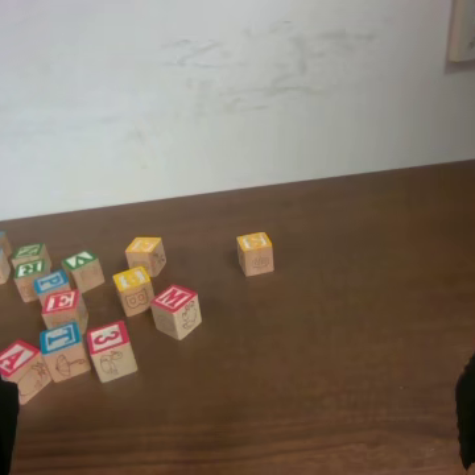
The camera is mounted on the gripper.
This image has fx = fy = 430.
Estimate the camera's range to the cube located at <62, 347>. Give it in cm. Roughly 32.7 centimetres from the viewpoint.
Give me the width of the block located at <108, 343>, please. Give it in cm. Just about 3.0 centimetres.
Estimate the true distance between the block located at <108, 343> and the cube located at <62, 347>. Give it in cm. About 3.6 centimetres.
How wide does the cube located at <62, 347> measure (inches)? It measures about 1.2 inches.
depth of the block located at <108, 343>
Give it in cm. It's 32.8 centimetres away.
